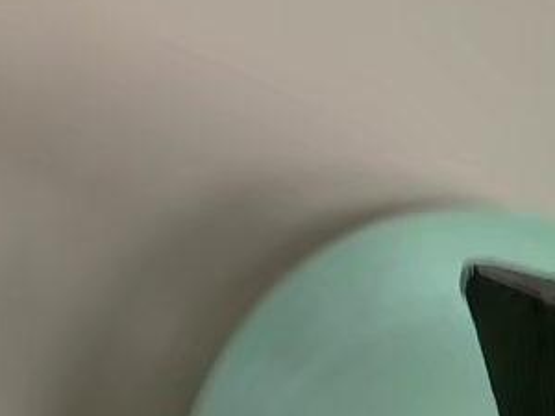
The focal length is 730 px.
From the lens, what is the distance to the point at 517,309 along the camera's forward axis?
9.4cm

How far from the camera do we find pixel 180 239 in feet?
0.660

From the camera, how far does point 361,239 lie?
20.6 centimetres

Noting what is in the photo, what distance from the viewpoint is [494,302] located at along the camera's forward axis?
0.330ft

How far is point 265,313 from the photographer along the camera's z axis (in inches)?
7.41

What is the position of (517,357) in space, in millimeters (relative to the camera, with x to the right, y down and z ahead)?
(29, 18, 94)

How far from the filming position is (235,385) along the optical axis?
177 mm

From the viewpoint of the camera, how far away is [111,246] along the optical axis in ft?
0.636

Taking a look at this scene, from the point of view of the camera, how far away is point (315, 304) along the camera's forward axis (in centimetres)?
19.5

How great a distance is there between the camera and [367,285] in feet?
0.667
